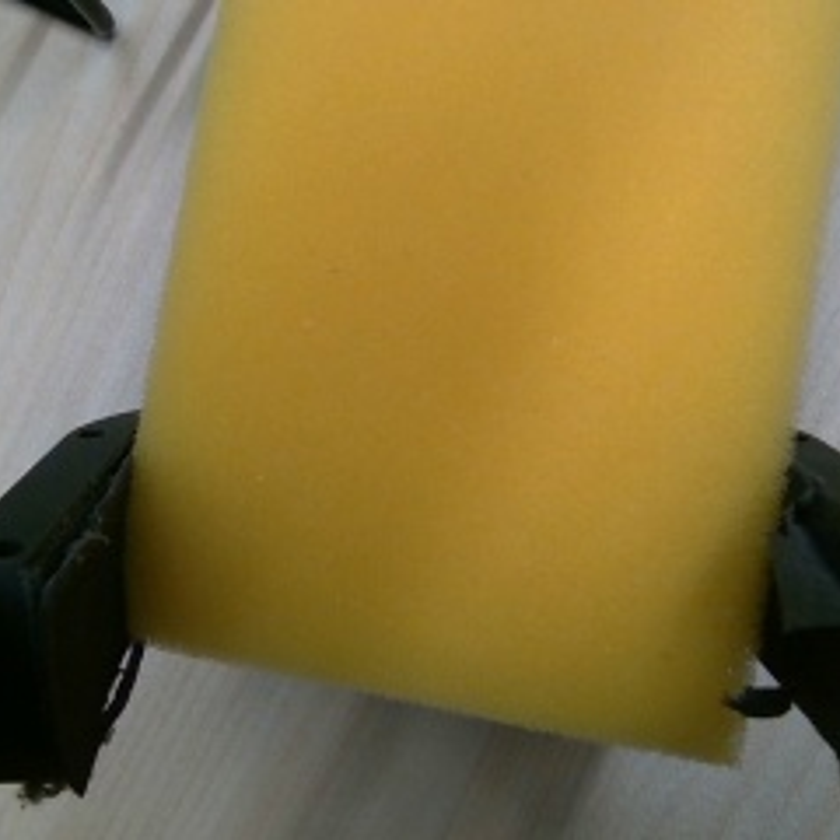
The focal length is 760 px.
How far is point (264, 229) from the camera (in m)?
0.080
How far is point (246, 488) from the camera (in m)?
0.080
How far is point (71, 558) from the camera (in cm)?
7.1
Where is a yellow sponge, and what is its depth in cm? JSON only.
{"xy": [463, 449], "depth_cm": 7.7}
